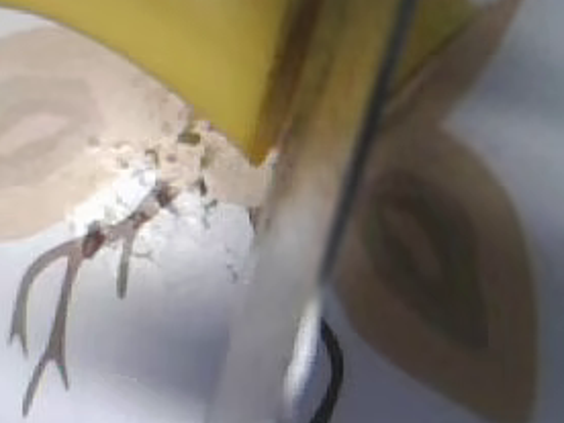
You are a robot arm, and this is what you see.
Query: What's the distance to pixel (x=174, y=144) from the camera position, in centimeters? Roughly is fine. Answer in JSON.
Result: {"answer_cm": 20}
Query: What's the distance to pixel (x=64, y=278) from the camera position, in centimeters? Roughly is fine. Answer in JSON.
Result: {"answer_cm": 20}
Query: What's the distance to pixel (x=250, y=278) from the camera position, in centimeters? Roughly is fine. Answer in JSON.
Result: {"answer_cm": 20}
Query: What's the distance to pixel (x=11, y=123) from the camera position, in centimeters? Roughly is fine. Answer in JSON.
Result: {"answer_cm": 20}
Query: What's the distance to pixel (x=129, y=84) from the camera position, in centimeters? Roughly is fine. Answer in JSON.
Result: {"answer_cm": 20}
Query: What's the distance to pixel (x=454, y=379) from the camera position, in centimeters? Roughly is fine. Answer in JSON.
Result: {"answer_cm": 20}
